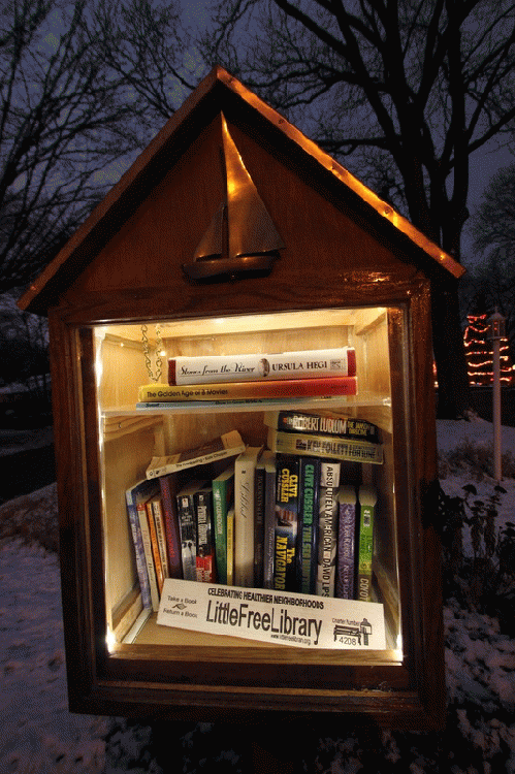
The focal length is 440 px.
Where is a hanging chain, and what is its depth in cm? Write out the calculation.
Pixel: (149, 352)
Edges: (146, 325), (155, 381)
Size in the image = √((155 − 146)² + (381 − 325)²) = 57 px
Actual size ≈ 9.3 cm
Distance = focal length × actual size / size in the image = 440 × 9.3 / 57 = 71.8 cm
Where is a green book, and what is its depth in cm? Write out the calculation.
Pixel: (365, 542)
Edges: (363, 601), (367, 486)
Size in the image = √((367 − 363)² + (601 − 486)²) = 115 px
Actual size ≈ 14.6 cm
Distance = focal length × actual size / size in the image = 440 × 14.6 / 115 = 55.9 cm
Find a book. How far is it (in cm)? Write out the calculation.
Pixel: (246, 391)
Edges: (138, 397), (357, 385)
Size in the image = √((357 − 138)² + (397 − 385)²) = 219 px
Actual size ≈ 26.7 cm
Distance = focal length × actual size / size in the image = 440 × 26.7 / 219 = 53.6 cm
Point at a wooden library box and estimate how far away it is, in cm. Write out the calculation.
Pixel: (267, 392)
Edges: (221, 72), (267, 717)
Size in the image = √((267 − 221)² + (717 − 72)²) = 647 px
Actual size ≈ 72.7 cm
Distance = focal length × actual size / size in the image = 440 × 72.7 / 647 = 49.4 cm
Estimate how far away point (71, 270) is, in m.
0.49
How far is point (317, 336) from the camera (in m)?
0.72
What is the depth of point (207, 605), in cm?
56.8
